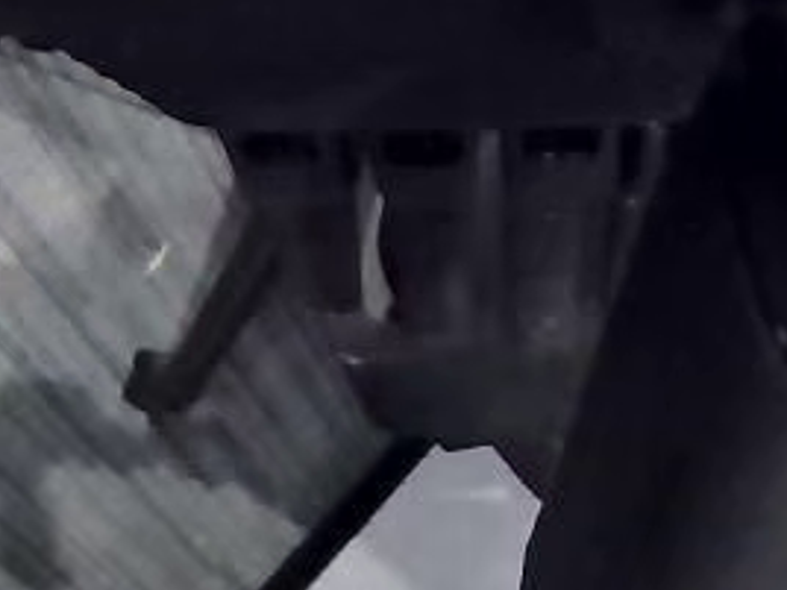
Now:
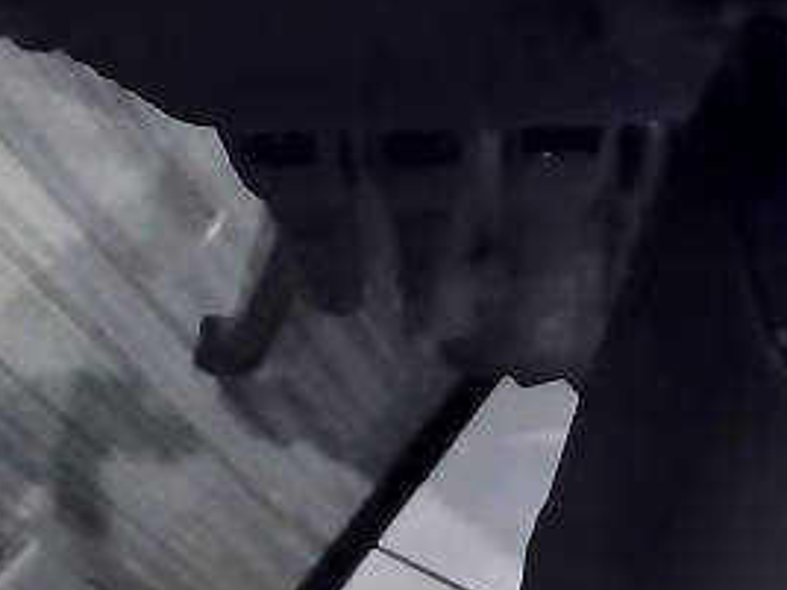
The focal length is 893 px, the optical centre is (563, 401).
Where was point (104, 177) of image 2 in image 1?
[42, 200]
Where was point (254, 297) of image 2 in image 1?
[193, 333]
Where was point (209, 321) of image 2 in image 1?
[144, 355]
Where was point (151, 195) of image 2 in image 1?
[91, 221]
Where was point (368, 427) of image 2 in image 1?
[304, 472]
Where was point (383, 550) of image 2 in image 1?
out of view
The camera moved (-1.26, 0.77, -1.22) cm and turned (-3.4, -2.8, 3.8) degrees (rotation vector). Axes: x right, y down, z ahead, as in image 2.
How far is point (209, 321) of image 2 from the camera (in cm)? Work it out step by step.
Same point in image 1: (144, 355)
Lens distortion: small
With the camera's turn undone = (144, 355) rotated by (3.4, 2.8, -3.8) degrees = (191, 329)
Parallax in x = 191 - 209 = -18 px
Pixels from centre = 191 - 563 = -372 px
Depth = (focal length * move right - pixels from centre * move ahead) / parallax = (893 * (-1.26) - (-372) * (-1.22)) / (-18) = (-1125.18 - 453.84) / (-18) = -1579.02 / (-18) = 87.7 cm
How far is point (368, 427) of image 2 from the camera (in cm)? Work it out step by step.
Same point in image 1: (304, 472)
Lens distortion: small
With the camera's turn undone = (304, 472) rotated by (3.4, 2.8, -3.8) degrees = (355, 434)
Parallax in x = 355 - 368 = -13 px
Pixels from centre = 355 - 563 = -208 px
Depth = (focal length * move right - pixels from centre * move ahead) / parallax = (893 * (-1.26) - (-208) * (-1.22)) / (-13) = (-1125.18 - 253.76) / (-13) = -1378.94 / (-13) = 106.1 cm
